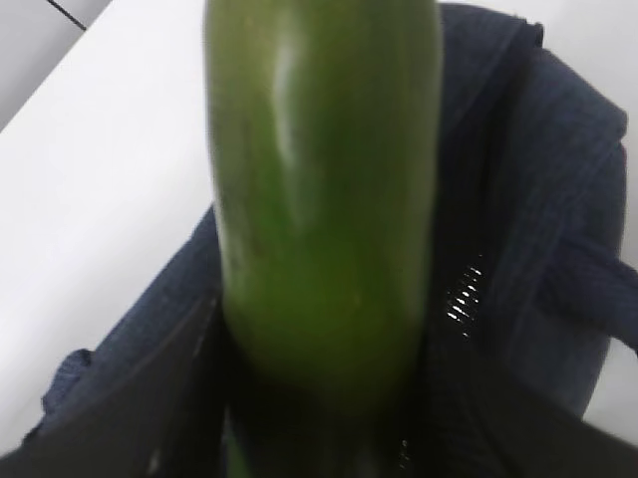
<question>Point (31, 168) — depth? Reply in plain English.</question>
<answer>Along the camera's viewing axis, point (31, 168) is 49.9 centimeters out.</answer>
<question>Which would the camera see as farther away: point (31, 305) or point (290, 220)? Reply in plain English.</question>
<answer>Comparing point (290, 220) and point (31, 305), the more distant object is point (31, 305).</answer>
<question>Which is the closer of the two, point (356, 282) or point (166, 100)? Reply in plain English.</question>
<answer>Between point (356, 282) and point (166, 100), the one that comes first in depth is point (356, 282).</answer>
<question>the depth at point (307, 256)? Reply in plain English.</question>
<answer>Point (307, 256) has a depth from the camera of 7.9 centimeters.</answer>
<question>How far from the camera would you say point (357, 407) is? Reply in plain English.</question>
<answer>The camera sees point (357, 407) at a depth of 9.0 centimeters.</answer>
